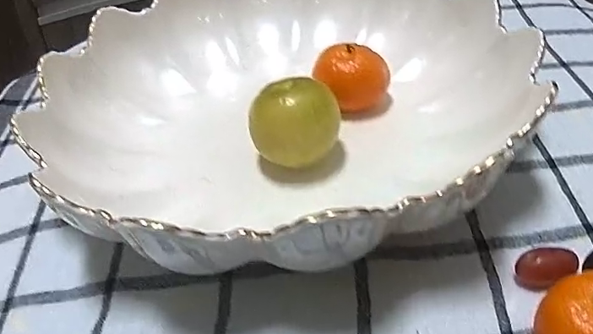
Is the yellow-green fruit located at (292, 117) too wide for fingers limited to a 1 inch opening?
[1] Yes
[2] No
Answer:
1
The orange located at (588, 320) is fixed in place; which horizontal direction should the white scalloped shell-shaped bowl located at (137, 140) be shifted to reach it?
[1] left
[2] right
Answer:
2
Against the yellow-green fruit located at (292, 117), is the orange located at (588, 320) down or up in the picture?
[1] up
[2] down
Answer:
2
Looking at the orange located at (588, 320), would the white scalloped shell-shaped bowl located at (137, 140) have to come closer to the camera or go farther from it to end up there?
[1] closer
[2] farther
Answer:
1
Toward which side of the frame must the yellow-green fruit located at (292, 117) be moved to get to the white scalloped shell-shaped bowl located at (137, 140)? Select left or right.
[1] left
[2] right
Answer:
1
Image-space vertical direction of the orange located at (588, 320) relative to the white scalloped shell-shaped bowl located at (137, 140): up or down?
[1] down
[2] up
Answer:
1
